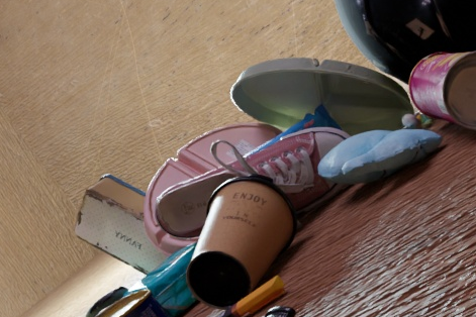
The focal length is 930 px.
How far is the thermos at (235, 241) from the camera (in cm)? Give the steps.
Edge pixels: (265, 176), (220, 307)
Physical span across the view ≈ 13.2 cm
Span in the image = √((265 − 220)² + (307 − 176)²) = 139 px
Distance = focal length × physical span ÷ span in the image = 930 × 13.2 ÷ 139 = 88.3 cm
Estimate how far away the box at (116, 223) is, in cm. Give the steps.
Edge pixels: (81, 204), (170, 254)
Physical span across the view ≈ 13.9 cm
Span in the image = √((170 − 81)² + (254 − 204)²) = 102 px
Distance = focal length × physical span ÷ span in the image = 930 × 13.9 ÷ 102 = 126.7 cm
